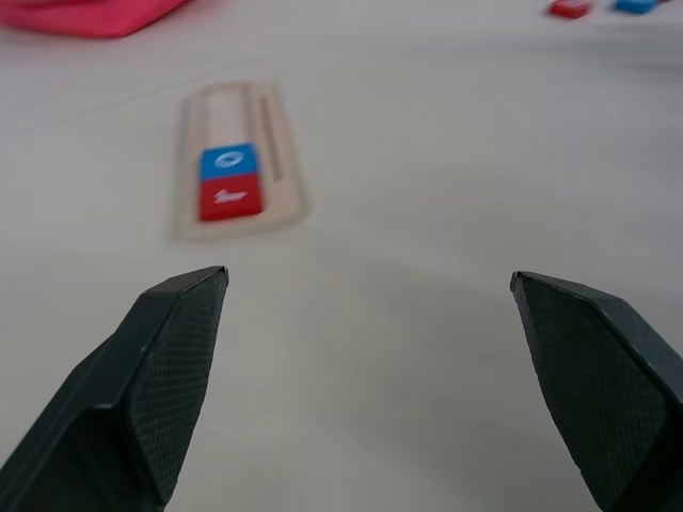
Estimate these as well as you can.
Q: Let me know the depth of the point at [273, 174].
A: approx. 0.232 m
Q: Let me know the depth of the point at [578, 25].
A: approx. 0.362 m
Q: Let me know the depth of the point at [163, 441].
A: approx. 0.066 m
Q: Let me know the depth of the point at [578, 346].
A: approx. 0.075 m
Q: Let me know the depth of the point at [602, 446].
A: approx. 0.069 m
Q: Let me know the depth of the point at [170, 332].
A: approx. 0.068 m
